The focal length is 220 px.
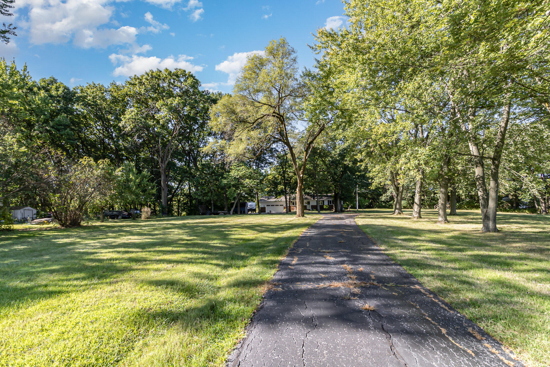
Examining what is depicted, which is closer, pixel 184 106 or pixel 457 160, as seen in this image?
pixel 457 160

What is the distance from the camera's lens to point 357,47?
9625 millimetres

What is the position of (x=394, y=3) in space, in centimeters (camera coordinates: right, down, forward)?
(478, -720, 865)

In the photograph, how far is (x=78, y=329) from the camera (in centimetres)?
239

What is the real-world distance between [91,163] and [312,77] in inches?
629

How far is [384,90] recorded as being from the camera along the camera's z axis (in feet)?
34.1

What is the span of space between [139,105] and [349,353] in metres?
35.1

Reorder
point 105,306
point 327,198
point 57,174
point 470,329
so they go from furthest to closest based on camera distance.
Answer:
point 327,198 > point 57,174 > point 105,306 > point 470,329

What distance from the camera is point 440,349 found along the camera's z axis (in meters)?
2.12

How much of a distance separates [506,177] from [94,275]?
25786mm

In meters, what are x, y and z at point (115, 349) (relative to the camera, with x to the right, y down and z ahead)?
(-1.55, 1.61, 2.11)

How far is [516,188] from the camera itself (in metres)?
28.1

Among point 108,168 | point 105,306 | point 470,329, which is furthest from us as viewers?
point 108,168

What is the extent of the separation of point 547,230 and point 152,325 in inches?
641

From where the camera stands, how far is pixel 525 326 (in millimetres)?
2426

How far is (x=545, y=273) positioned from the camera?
4191 mm

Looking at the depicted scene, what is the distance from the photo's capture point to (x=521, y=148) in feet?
32.9

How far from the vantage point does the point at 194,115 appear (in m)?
30.0

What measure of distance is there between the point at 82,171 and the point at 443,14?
60.4ft

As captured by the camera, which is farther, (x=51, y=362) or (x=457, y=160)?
(x=457, y=160)

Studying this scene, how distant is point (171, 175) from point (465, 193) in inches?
1863

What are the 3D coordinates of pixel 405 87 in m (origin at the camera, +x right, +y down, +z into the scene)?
(5.74, -4.20, 9.53)

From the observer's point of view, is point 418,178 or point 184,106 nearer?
point 418,178
